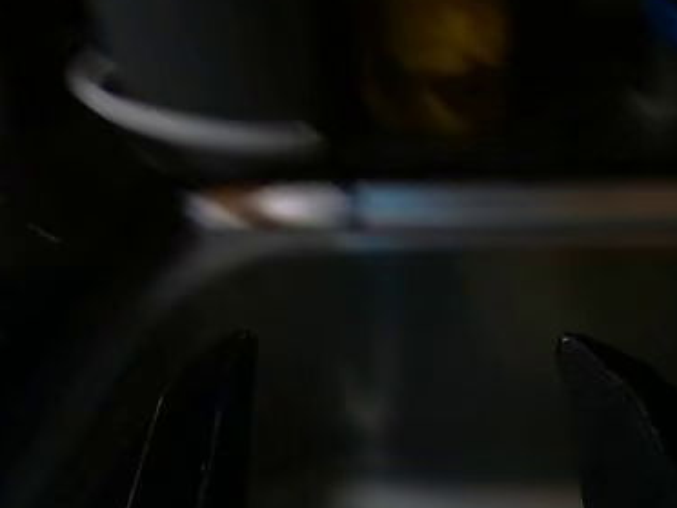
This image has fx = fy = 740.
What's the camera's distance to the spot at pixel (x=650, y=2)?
13.7 in.
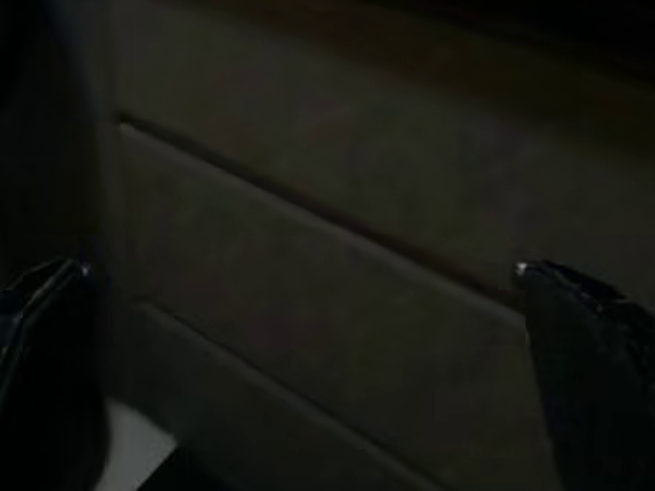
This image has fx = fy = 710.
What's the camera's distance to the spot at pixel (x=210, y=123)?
20.9 in.
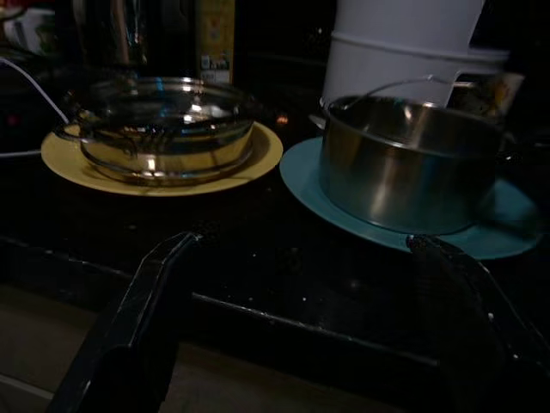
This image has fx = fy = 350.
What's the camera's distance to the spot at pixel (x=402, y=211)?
9.9 in.
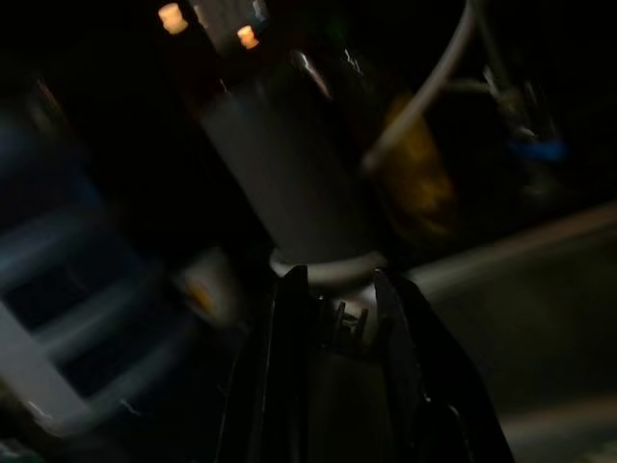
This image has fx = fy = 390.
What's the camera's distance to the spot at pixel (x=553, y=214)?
14.8 in.
